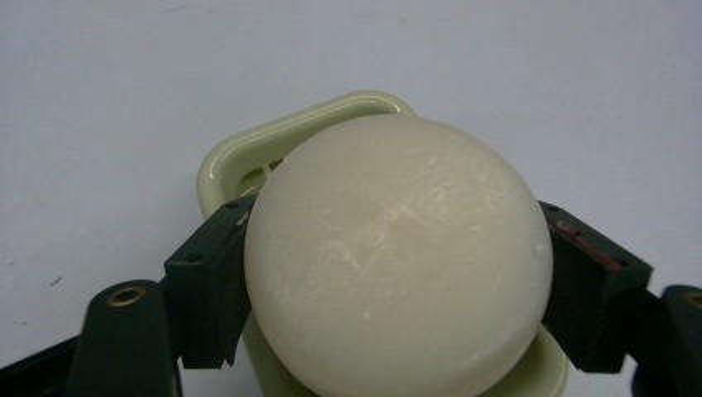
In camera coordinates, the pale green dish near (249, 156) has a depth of 132 mm.
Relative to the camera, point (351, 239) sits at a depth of 66 mm.
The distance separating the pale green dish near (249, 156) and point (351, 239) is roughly 79 mm.
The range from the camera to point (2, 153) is 162 mm.
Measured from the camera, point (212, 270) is 66 mm away.
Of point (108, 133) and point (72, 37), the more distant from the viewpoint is point (72, 37).
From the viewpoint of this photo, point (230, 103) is 177 mm away.
